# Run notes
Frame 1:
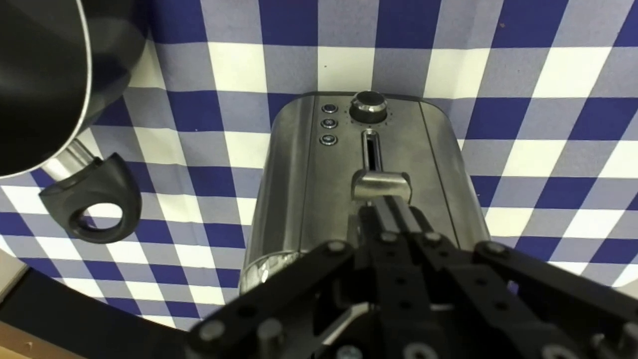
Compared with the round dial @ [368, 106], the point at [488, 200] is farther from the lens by 0.113 m.
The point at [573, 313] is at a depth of 0.102 m.
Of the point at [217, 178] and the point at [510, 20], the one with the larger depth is the point at [217, 178].
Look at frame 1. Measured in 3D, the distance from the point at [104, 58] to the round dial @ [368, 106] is 0.166 m.
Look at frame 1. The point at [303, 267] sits 0.109 m from the camera.
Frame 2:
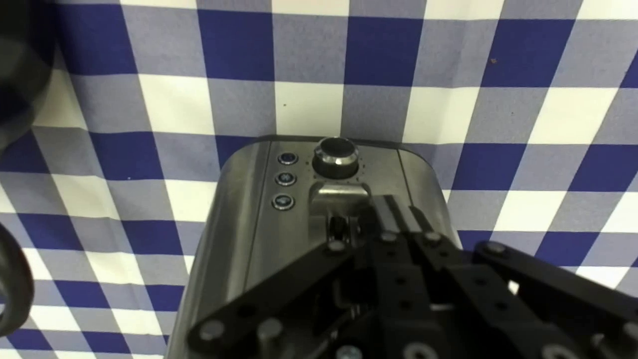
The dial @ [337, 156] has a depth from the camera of 0.199 m.
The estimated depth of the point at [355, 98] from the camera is 0.233 m.
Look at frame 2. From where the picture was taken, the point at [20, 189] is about 0.282 m away.
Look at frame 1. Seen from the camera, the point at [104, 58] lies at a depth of 0.219 m.
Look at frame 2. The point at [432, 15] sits 0.204 m from the camera.
